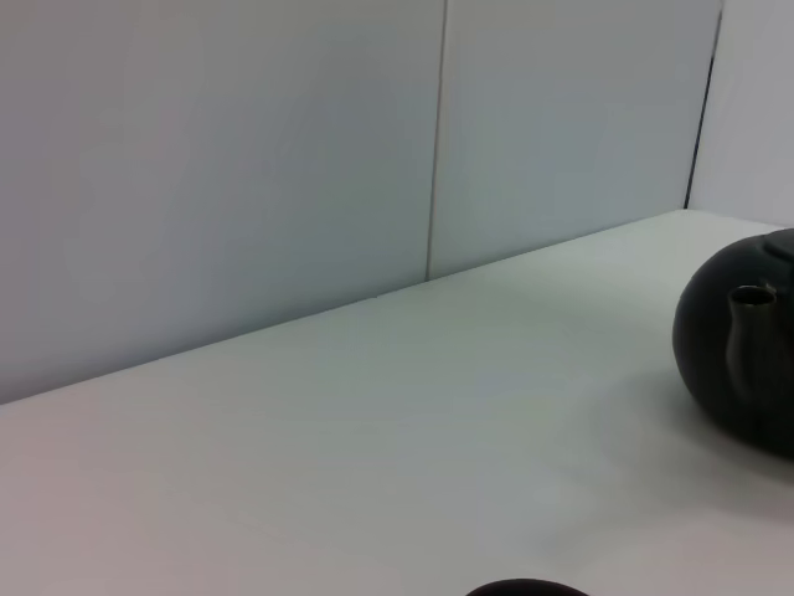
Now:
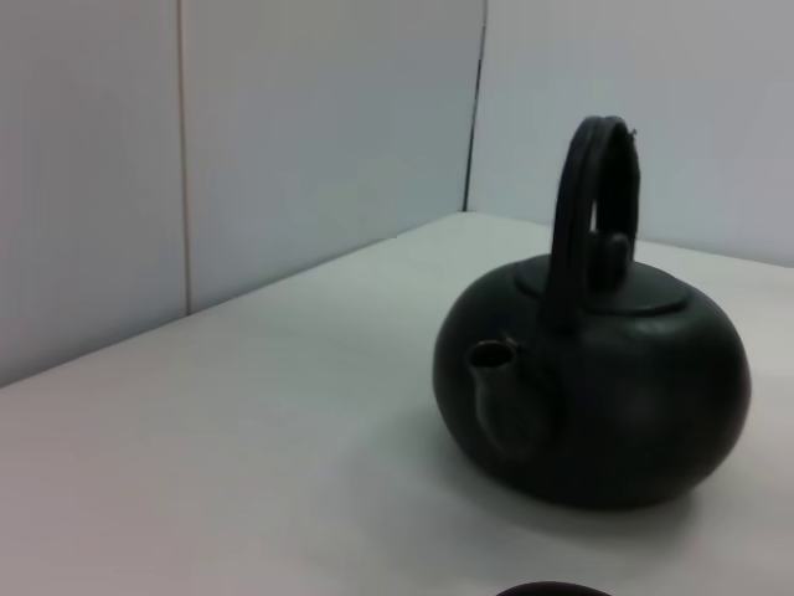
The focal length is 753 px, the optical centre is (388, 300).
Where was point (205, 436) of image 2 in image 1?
[457, 374]
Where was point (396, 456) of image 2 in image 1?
[631, 407]
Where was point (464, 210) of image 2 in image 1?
[686, 208]
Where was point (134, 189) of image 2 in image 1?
[398, 166]
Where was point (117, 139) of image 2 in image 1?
[389, 122]
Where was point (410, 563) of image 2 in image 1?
[652, 488]
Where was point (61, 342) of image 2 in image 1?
[332, 292]
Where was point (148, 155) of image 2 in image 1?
[411, 137]
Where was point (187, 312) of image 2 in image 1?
[427, 277]
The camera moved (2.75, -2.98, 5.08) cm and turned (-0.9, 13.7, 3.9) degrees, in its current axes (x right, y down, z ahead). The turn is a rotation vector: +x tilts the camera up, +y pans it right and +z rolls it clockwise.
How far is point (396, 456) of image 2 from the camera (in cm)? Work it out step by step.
Match in image 1: (631, 407)
Lens distortion: small
Without the rotation = (631, 407) rotated by (0.9, -13.7, -3.9) degrees = (449, 380)
Shift in y = 380 - 456 = -76 px
Pixels from centre = 380 - 300 = 80 px
Depth = (focal length * move down - pixels from centre * move ahead) / shift = (753 * (-2.98) - 80 * 5.08) / (-76) = (-2243.94 - 406.4) / (-76) = -2650.34 / (-76) = 34.9 cm
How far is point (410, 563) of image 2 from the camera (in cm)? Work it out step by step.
Match in image 1: (652, 488)
Lens distortion: small
Without the rotation = (652, 488) rotated by (0.9, -13.7, -3.9) degrees = (473, 454)
Shift in y = 454 - 563 = -109 px
Pixels from centre = 454 - 300 = 154 px
Depth = (focal length * move down - pixels from centre * move ahead) / shift = (753 * (-2.98) - 154 * 5.08) / (-109) = (-2243.94 - 782.32) / (-109) = -3026.26 / (-109) = 27.8 cm
